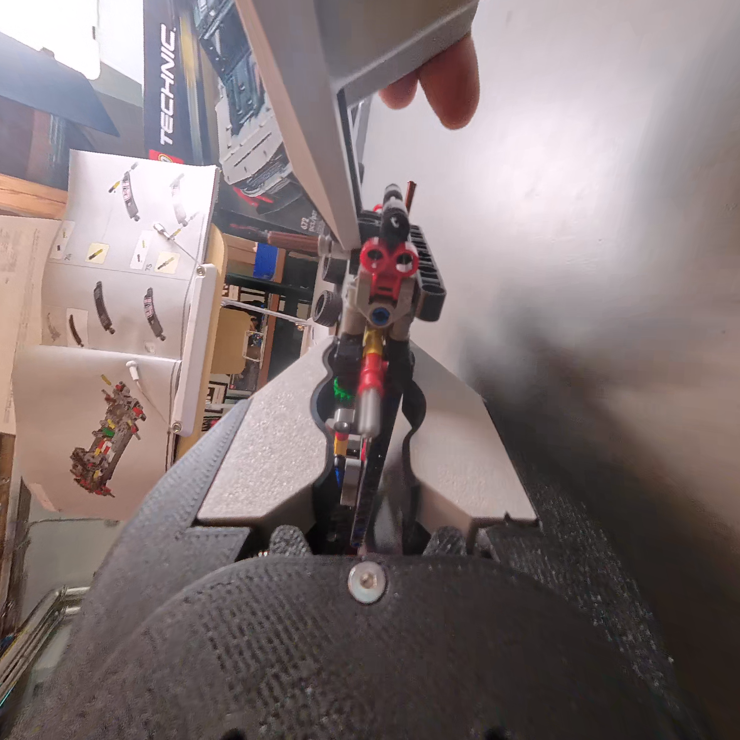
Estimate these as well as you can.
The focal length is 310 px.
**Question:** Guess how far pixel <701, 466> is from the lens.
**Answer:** 0.075 m

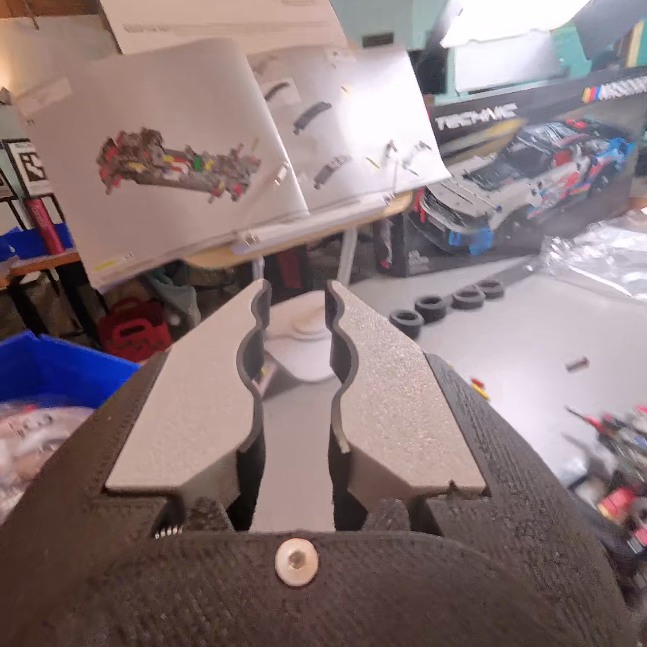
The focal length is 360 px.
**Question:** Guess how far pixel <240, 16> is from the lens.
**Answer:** 0.401 m

